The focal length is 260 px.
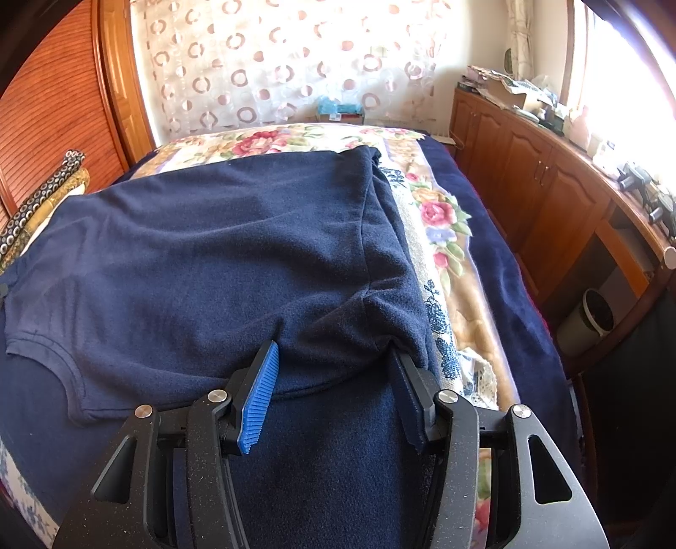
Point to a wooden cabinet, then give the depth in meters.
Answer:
(527, 189), 0.920 meters

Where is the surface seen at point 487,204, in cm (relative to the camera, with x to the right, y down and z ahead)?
(94.4, -46.0, 131.9)

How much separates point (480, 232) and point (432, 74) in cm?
154.1

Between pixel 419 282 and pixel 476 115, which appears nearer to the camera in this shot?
pixel 419 282

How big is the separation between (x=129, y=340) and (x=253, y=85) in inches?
78.51

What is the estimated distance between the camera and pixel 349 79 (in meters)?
1.430

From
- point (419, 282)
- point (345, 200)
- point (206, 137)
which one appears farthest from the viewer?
point (206, 137)

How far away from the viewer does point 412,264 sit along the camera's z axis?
0.510 feet

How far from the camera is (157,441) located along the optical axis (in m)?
0.055

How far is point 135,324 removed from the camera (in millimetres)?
131

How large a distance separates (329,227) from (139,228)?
7.17 inches

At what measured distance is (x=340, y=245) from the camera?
0.502 feet

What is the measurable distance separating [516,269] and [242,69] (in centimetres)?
199.5

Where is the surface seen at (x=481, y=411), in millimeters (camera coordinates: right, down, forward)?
(52, 45, 71)

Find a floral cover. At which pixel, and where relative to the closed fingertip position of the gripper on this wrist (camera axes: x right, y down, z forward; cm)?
(438, 211), offset (29.7, -22.8, 53.3)

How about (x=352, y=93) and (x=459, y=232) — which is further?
(x=352, y=93)

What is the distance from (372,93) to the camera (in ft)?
4.876

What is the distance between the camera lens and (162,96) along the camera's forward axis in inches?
53.53

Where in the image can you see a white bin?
(592, 320)

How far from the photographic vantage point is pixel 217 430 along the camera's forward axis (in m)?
0.062
